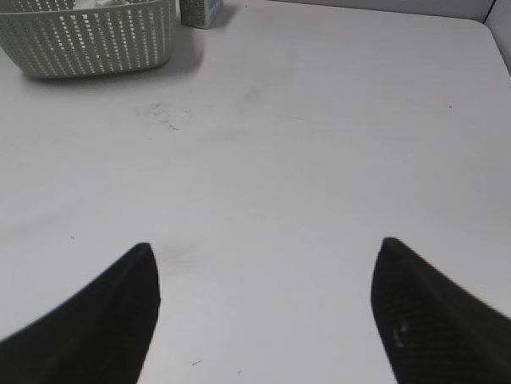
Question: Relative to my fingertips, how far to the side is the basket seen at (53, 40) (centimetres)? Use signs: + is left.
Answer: 22.3

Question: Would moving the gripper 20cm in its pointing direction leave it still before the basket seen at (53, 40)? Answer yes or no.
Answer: Yes.

